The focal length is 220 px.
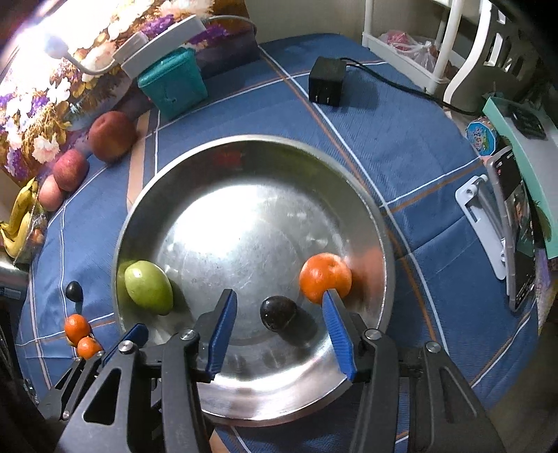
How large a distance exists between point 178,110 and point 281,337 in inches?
11.62

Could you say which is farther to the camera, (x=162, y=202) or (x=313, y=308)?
(x=162, y=202)

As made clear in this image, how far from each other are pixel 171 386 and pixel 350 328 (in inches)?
2.73

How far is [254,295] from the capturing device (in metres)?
0.162

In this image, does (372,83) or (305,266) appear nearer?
(305,266)

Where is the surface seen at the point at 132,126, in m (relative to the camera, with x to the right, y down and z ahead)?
(-0.206, -0.159, 0.218)

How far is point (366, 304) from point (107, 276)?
25.6cm

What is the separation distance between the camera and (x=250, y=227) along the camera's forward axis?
0.177 meters

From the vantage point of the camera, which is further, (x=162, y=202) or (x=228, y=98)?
(x=228, y=98)

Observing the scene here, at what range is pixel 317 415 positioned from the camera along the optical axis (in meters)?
0.126

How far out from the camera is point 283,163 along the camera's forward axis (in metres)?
0.169

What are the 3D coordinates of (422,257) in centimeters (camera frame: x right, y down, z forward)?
(12.2, 1.5, 15.0)

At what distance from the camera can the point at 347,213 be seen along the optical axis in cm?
15.3

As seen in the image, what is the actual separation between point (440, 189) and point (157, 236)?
281 millimetres

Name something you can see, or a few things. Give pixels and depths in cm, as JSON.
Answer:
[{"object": "large steel bowl", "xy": [250, 150], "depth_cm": 17.0}, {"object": "black adapter", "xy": [328, 85], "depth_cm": 17.8}, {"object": "green mango", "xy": [148, 287], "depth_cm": 14.1}]

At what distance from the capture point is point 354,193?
141mm

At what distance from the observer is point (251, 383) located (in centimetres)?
13.9

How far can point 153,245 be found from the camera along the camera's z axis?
0.589 feet
